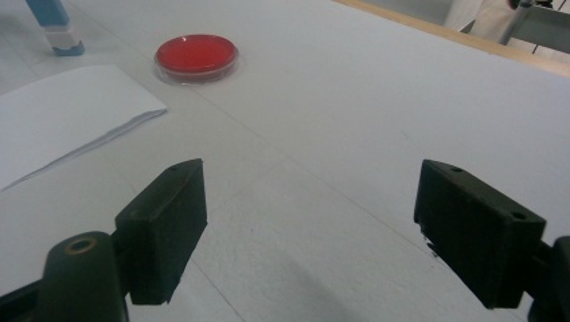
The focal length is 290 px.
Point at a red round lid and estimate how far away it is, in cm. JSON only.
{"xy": [192, 54], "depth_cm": 28.2}
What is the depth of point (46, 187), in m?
0.180
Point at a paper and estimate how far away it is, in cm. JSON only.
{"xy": [63, 114], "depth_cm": 22.2}
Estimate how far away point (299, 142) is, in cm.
21.8
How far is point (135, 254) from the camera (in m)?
0.064
